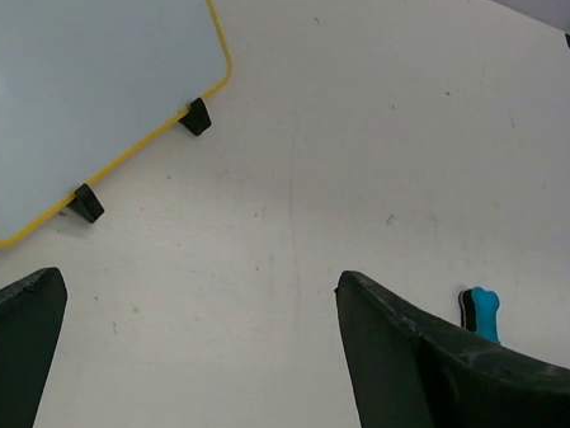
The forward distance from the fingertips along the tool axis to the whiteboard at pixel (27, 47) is 25.3 cm.
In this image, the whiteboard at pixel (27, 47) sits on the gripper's left.
